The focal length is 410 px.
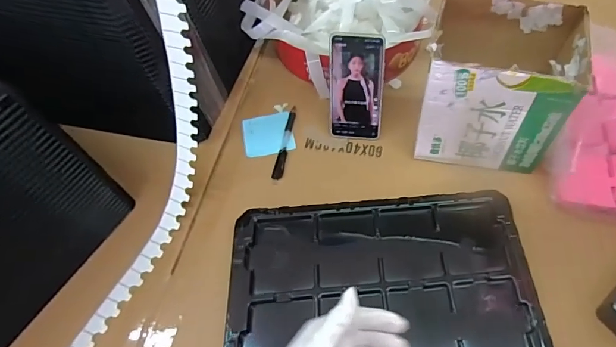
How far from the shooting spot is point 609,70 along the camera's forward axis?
0.581 m

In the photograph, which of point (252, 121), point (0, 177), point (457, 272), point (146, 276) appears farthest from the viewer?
point (252, 121)

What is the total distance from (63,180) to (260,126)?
0.262m

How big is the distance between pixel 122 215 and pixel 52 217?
0.312ft

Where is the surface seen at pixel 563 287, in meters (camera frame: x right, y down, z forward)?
(0.329, 0.146, 0.492)

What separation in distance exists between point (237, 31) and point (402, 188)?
1.235 ft

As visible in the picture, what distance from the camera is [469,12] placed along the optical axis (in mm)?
504

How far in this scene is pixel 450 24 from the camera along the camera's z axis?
520 millimetres

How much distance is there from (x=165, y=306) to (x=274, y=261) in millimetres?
141

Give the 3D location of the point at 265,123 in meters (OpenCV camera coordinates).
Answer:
(-0.063, -0.083, 0.673)

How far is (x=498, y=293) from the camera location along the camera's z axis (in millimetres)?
521

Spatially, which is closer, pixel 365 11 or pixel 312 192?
pixel 312 192

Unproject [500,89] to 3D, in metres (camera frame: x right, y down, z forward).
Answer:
(0.226, -0.098, 0.443)

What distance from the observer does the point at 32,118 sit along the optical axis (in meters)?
0.450

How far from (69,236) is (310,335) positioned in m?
0.357

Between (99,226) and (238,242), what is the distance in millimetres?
185

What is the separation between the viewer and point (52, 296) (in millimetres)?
572

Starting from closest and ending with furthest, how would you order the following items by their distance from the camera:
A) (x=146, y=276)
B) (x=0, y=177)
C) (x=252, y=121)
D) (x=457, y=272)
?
(x=0, y=177)
(x=457, y=272)
(x=146, y=276)
(x=252, y=121)

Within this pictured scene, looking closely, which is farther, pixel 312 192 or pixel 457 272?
pixel 312 192

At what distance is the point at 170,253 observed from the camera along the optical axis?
588mm

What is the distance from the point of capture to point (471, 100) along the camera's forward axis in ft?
1.540

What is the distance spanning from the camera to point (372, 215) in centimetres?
55.2

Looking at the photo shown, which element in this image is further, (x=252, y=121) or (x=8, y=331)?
(x=252, y=121)
